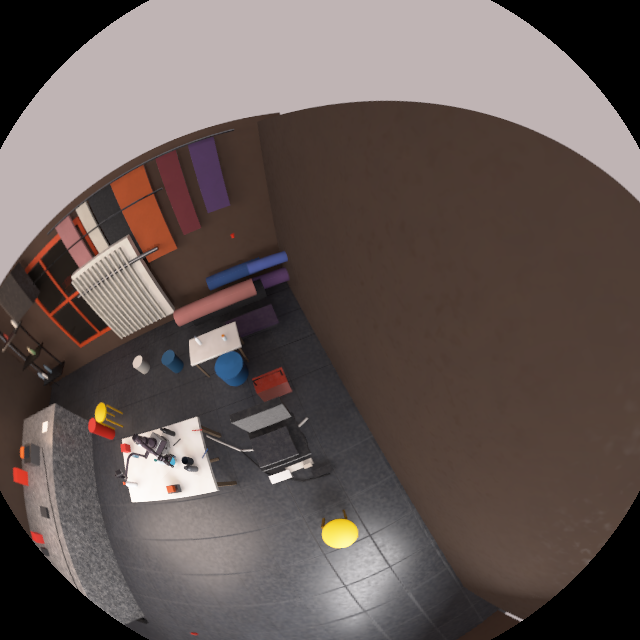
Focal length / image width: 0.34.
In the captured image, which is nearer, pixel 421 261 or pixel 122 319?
pixel 421 261

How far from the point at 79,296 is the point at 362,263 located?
14.053 feet

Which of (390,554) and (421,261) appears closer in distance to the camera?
(421,261)

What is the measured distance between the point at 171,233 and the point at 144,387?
270.7 cm

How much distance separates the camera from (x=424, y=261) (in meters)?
0.796

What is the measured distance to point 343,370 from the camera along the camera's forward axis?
2678 mm

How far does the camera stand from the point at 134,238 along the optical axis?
7.393 ft

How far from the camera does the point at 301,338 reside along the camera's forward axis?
136.24 inches

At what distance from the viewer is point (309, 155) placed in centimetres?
128.1

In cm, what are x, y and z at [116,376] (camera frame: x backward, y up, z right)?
(-300.3, -116.2, -418.6)

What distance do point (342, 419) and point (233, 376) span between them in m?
1.570

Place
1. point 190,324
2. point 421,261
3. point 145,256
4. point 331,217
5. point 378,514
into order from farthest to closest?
1. point 190,324
2. point 145,256
3. point 378,514
4. point 331,217
5. point 421,261

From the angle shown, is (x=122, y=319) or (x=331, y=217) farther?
(x=122, y=319)

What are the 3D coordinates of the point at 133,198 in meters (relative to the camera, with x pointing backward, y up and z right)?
(-1.854, 1.641, -2.518)

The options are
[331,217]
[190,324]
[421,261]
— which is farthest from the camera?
[190,324]

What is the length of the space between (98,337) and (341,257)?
528.6 cm

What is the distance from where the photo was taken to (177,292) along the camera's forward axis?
3.494 meters

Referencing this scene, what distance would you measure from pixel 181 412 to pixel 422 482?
3.303 m

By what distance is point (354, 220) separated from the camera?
45.80 inches

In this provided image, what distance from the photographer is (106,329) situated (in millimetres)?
3002

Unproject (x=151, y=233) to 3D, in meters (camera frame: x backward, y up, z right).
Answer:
(-2.355, 1.265, -2.464)

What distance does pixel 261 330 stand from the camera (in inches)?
133.66

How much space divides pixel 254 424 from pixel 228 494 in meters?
1.321
